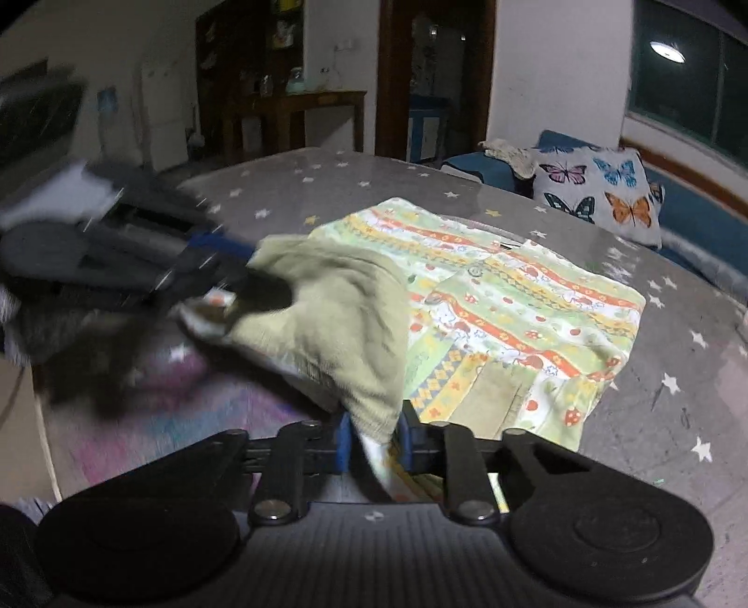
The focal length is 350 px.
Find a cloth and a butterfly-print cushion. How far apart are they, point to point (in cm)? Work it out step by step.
Cloth: at (339, 343), depth: about 13.5 cm
Butterfly-print cushion: at (601, 186), depth: about 116.6 cm
Gap in the image plane: about 115.3 cm
Depth gap = 116.6 - 13.5 = 103.1 cm
Straight-line distance = sqrt(gap in the image plane^2 + depth gap^2) = sqrt(115.3^2 + 103.1^2) = 154.7 cm
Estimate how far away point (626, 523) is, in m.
0.04
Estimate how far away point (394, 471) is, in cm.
13.5
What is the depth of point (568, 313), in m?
0.28
